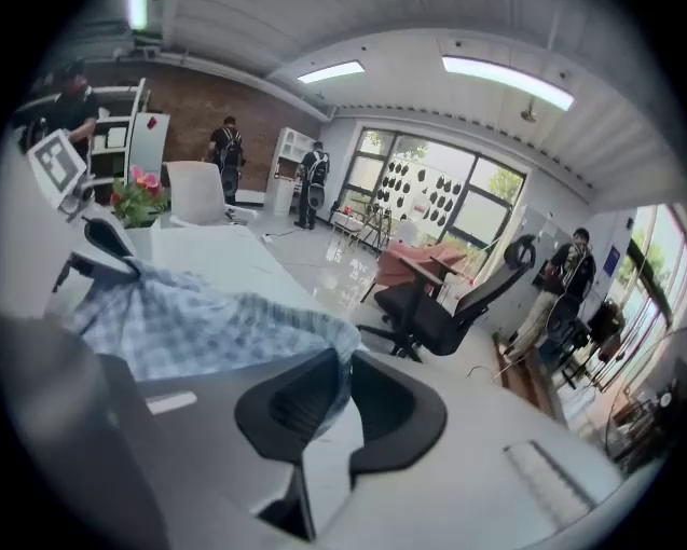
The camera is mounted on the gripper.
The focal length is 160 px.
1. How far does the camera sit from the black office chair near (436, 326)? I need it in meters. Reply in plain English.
Looking through the camera, the black office chair near (436, 326) is about 0.880 m away.
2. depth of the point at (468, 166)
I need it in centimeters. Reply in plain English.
The point at (468, 166) has a depth from the camera of 212.3 cm.
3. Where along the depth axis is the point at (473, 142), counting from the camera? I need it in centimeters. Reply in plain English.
Along the camera's viewing axis, the point at (473, 142) is 179.1 cm out.
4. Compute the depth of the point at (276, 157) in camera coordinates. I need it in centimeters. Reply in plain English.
The point at (276, 157) is at a depth of 299.3 cm.
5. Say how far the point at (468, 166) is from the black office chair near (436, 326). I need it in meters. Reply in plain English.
The estimated distance from the black office chair near (436, 326) to the point at (468, 166) is 3.078 m.
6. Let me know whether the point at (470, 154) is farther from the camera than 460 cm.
no
